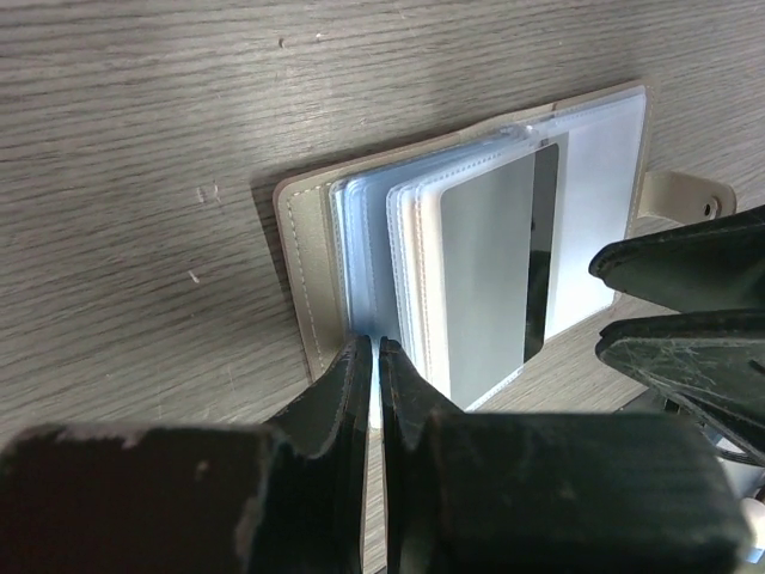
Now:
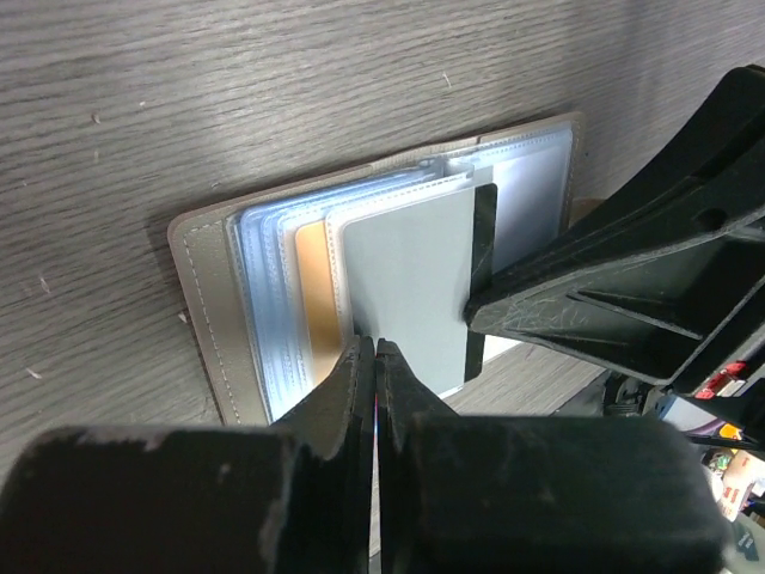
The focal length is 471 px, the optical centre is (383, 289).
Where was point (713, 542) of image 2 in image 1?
on the gripper
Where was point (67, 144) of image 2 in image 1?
[257, 63]
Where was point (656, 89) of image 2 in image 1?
[746, 82]
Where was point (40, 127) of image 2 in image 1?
[239, 45]
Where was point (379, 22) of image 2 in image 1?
out of view
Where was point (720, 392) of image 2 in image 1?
out of view
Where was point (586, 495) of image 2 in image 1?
on the gripper
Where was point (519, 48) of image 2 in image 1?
[627, 25]
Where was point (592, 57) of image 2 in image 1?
[690, 43]
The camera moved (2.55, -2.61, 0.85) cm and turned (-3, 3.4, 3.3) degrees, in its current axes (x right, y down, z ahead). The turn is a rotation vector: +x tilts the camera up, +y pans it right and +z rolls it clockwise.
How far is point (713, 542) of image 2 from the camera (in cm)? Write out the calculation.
Match in image 1: it moves with the camera, so can't triangulate
Estimated depth ~ 2.9 cm
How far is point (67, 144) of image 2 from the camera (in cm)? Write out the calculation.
Match in image 1: (257, 63)
Lens distortion: small
With the camera's turn undone = (257, 63) rotated by (3, -3.4, -3.3) degrees = (208, 36)
Parallax in x = 208 - 67 = 141 px
Pixels from centre = 208 - 383 = -175 px
Depth = (focal length * move right - pixels from centre * move ahead) / parallax = (471 * 2.55 - (-175) * 0.85) / 141 = (1201.05 - (-148.75)) / 141 = 1349.8 / 141 = 9.6 cm
